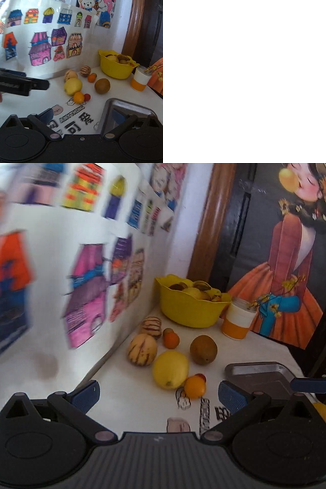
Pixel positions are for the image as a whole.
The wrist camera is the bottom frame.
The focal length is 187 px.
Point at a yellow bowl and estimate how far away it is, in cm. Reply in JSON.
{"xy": [191, 308], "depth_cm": 43.2}
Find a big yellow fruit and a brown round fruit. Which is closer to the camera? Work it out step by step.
Big yellow fruit: at (170, 370), depth ≈ 25.9 cm
Brown round fruit: at (203, 349), depth ≈ 33.6 cm
Comparison: 25.9 < 33.6
Closer to the camera: big yellow fruit
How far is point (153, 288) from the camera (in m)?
0.485
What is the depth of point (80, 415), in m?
0.071
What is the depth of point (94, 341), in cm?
22.6
